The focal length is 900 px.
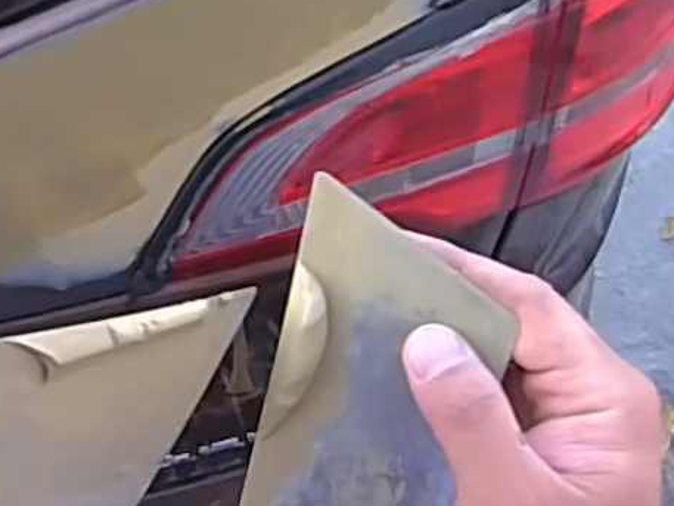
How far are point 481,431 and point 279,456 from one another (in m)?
0.086

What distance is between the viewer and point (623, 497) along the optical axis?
248 millimetres

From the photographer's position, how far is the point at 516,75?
530mm

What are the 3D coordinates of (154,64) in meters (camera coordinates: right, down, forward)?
(-0.087, -0.087, 0.456)

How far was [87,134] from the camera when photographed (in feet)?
1.499

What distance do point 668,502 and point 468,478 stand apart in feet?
4.668

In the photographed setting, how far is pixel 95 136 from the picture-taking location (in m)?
0.459

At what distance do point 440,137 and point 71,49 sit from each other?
221 mm

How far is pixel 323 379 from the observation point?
295 millimetres

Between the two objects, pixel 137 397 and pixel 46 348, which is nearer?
pixel 46 348

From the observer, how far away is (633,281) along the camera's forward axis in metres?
1.649

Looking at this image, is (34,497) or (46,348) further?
(34,497)

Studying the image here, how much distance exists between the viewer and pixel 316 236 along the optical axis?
0.281m

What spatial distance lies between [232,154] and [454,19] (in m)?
0.136

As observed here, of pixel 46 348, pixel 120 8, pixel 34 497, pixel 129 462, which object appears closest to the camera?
pixel 46 348

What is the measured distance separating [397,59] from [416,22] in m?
0.021

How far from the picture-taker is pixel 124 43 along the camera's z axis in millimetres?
444

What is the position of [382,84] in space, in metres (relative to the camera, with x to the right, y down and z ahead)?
(0.025, -0.088, 0.504)

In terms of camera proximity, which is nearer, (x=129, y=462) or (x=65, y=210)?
(x=129, y=462)

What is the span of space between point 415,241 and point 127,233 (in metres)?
0.297

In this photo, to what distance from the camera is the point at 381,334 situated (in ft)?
0.936

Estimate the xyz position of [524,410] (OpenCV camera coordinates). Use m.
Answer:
(0.060, 0.051, 0.283)

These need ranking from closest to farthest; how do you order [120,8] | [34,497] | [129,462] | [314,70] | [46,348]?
[46,348] < [34,497] < [129,462] < [120,8] < [314,70]
